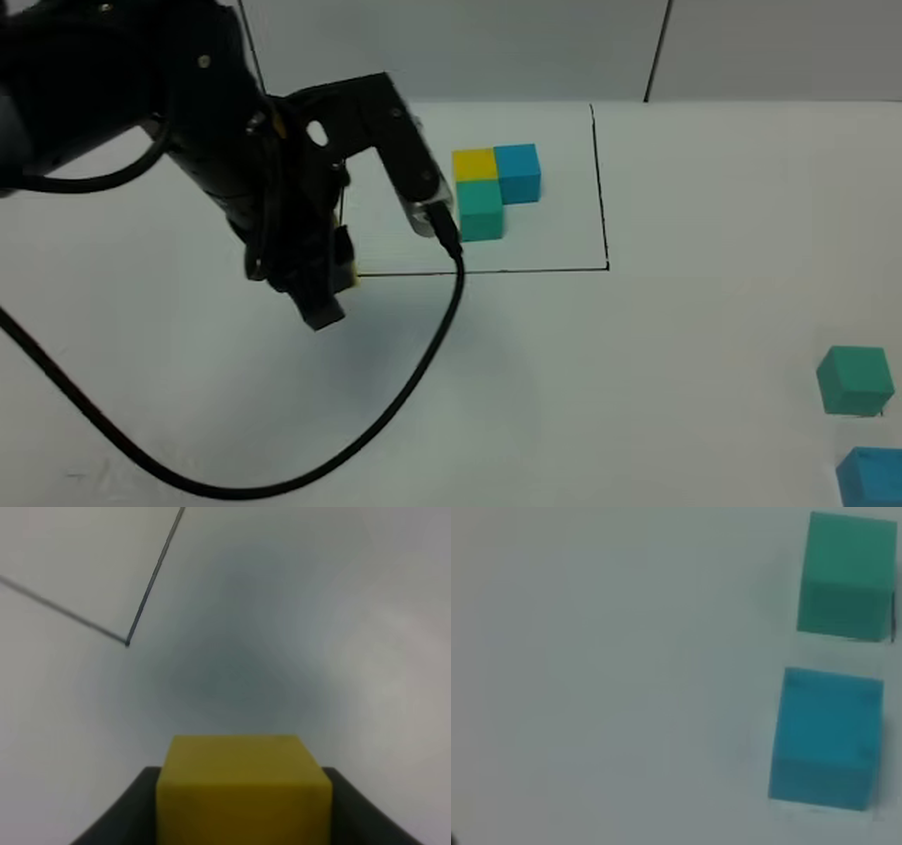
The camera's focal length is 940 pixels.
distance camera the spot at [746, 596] approx. 43.6 centimeters
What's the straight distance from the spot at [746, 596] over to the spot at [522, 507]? approx. 12.5 centimeters
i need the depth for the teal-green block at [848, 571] approx. 39.3 centimeters
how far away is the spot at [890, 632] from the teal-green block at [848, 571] approx. 4.5 centimeters
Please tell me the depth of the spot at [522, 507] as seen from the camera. approx. 47.3 centimeters
